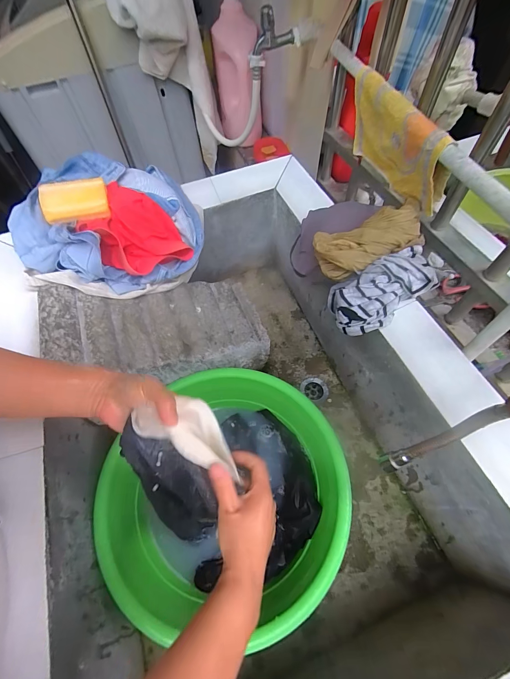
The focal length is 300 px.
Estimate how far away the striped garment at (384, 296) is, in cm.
45.8
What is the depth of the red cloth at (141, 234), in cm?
54.5
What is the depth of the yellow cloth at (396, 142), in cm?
46.4
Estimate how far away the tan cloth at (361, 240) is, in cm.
46.8
